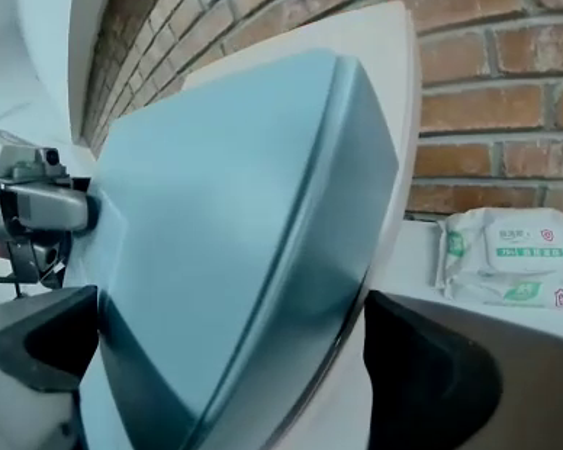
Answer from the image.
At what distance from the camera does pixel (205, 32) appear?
Around 28.8cm.
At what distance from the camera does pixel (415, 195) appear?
Around 30.9cm.
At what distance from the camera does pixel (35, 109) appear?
Around 118.1cm.
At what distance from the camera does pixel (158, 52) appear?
Around 37.0cm.
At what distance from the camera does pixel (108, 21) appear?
Around 35.5cm.
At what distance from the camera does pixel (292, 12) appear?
Around 21.6cm.
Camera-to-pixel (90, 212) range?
Around 10.3cm.
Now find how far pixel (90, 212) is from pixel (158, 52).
My estimate is 51.5cm.
